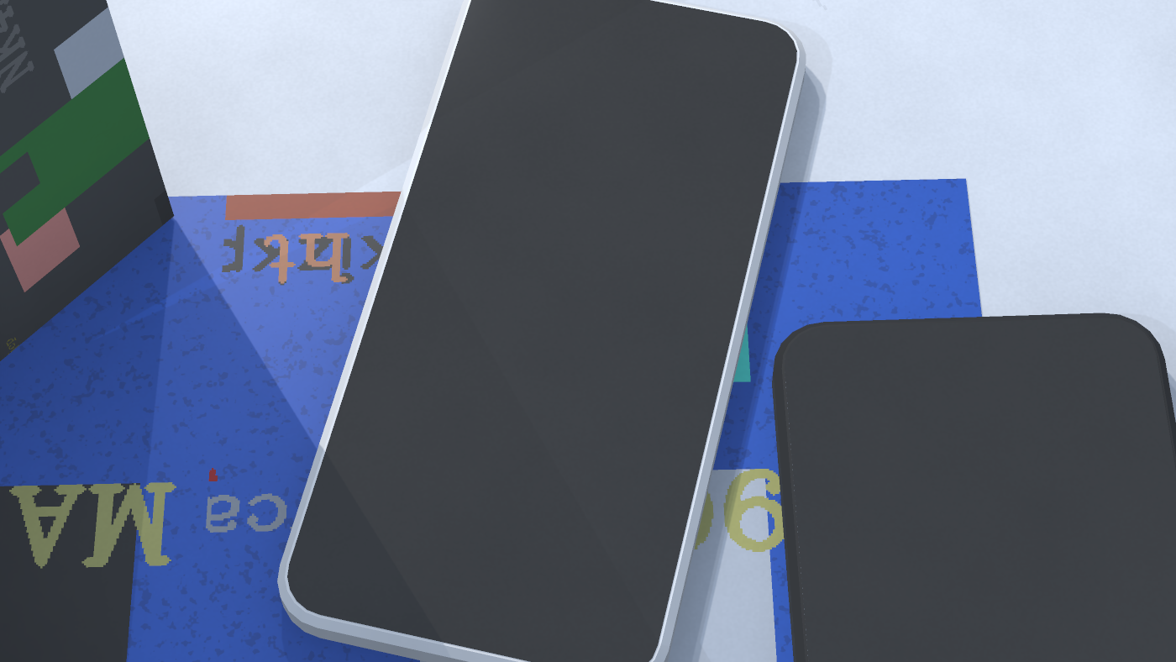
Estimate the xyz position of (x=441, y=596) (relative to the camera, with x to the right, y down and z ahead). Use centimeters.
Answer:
(-2.7, 4.8, 42.3)

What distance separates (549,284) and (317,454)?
5.6 cm

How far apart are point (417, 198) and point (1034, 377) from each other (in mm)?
125

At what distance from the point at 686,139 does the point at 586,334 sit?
0.05 m

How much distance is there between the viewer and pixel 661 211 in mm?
462

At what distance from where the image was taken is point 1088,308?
0.46 meters

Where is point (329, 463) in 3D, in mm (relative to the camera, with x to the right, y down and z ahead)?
(-48, 25, 436)

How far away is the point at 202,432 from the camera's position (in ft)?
1.47

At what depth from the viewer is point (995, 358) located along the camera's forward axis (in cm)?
44.6

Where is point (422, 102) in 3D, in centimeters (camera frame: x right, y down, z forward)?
(-3.4, -4.8, 48.5)

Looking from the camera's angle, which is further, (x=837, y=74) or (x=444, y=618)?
(x=837, y=74)

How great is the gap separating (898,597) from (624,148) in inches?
4.27

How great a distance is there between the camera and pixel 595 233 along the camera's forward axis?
1.509 ft

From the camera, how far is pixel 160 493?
443mm

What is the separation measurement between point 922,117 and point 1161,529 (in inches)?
4.07

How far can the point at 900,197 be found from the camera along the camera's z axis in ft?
1.55

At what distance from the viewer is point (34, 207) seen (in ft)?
1.42

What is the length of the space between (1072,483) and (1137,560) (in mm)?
19

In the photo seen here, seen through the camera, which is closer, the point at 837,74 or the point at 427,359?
the point at 427,359

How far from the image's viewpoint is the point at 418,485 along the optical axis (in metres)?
0.43
